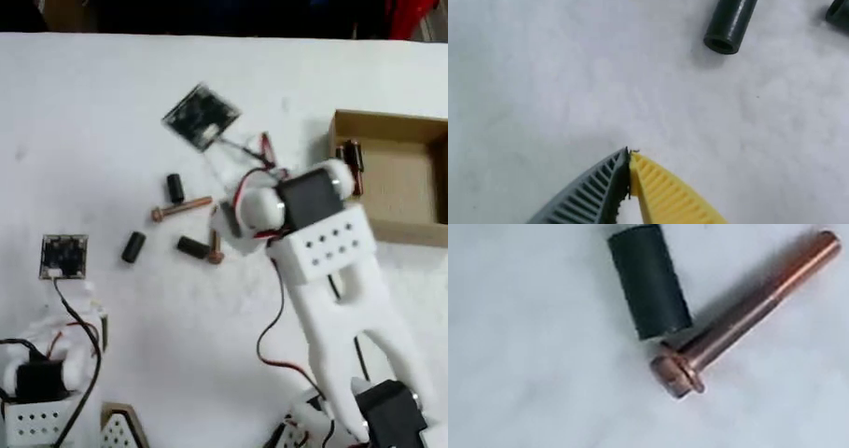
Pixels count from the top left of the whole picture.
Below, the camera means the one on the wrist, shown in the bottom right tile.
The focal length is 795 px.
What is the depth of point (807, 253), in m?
0.25
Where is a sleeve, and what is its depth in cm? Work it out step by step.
Location: (648, 279)
Edge pixels: (632, 228), (667, 335)
Size in the image = sqrt((667 - 632)^2 + (335 - 228)^2) = 113 px
Real size: about 3.4 cm
Depth = focal length * real size / size in the image = 795 * 3.4 / 113 = 23.9 cm
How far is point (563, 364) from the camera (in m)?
0.25
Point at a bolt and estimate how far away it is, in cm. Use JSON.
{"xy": [747, 311], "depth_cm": 24.8}
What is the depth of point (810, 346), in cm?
26.1
